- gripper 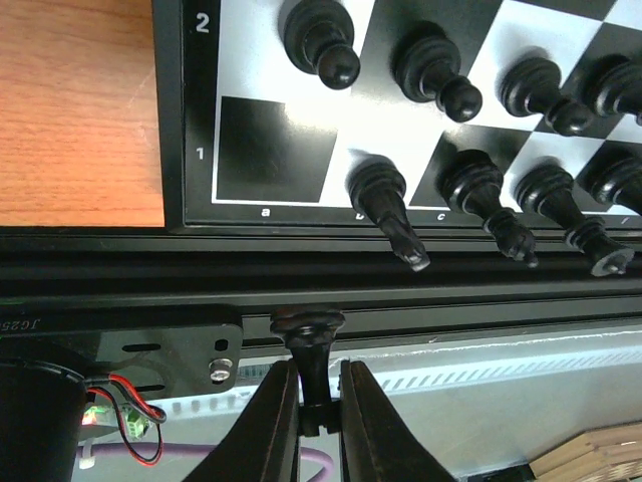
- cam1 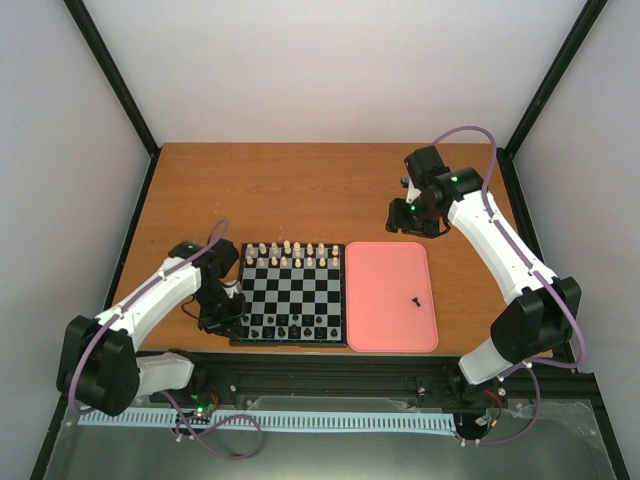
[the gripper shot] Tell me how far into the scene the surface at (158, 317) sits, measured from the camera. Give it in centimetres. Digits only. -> 17.2
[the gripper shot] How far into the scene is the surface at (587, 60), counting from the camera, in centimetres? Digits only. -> 10.8
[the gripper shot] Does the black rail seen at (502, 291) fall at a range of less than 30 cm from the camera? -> yep
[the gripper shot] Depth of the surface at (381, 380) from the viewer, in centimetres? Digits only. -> 27.2
